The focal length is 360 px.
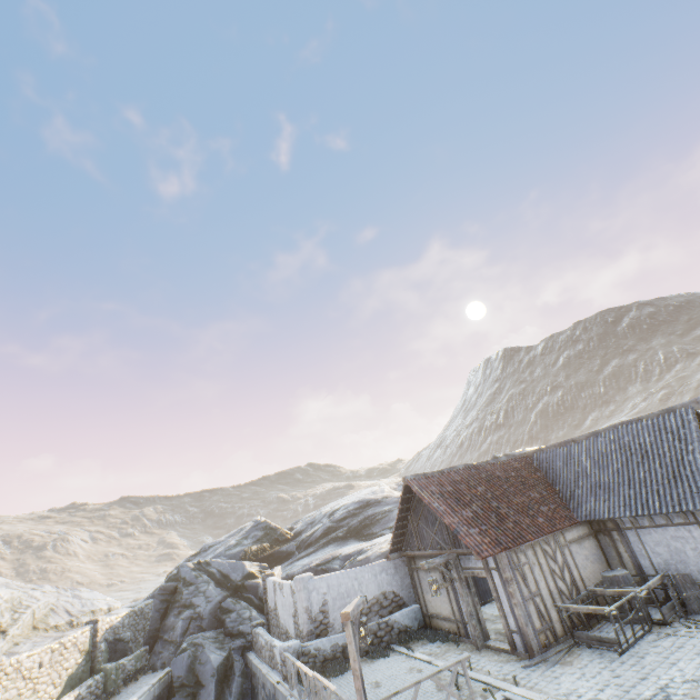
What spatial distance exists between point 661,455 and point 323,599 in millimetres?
14211

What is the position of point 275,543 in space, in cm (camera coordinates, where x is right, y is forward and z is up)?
(-639, 3013, -1659)

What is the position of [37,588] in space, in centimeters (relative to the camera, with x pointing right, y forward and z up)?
(-2288, 2575, -1750)

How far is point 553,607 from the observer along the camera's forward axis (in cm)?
1181

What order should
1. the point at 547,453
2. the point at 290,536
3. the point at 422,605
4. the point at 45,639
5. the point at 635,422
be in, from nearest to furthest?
the point at 635,422, the point at 422,605, the point at 547,453, the point at 45,639, the point at 290,536

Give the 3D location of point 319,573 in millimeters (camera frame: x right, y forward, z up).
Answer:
(-1986, 22933, -14567)

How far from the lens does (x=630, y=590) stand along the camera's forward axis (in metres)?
11.2

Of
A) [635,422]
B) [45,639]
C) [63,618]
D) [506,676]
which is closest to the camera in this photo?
[506,676]

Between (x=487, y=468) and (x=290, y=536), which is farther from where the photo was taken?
(x=290, y=536)

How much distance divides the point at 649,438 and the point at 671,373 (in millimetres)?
82588

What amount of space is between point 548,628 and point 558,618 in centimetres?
63

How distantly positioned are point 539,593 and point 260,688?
13.1m

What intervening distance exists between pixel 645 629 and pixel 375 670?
28.8 feet

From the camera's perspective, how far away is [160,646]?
20.2 meters

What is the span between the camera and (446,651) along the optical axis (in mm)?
12787

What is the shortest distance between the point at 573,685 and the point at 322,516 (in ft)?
84.9

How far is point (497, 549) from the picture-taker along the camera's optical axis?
38.7 ft

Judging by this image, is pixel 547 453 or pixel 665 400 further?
pixel 665 400

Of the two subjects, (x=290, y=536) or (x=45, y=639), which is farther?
(x=290, y=536)

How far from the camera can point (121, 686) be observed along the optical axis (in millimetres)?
17623

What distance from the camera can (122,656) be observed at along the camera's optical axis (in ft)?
62.8

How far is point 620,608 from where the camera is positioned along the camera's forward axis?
482 inches

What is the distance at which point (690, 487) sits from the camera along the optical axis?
11.4 m
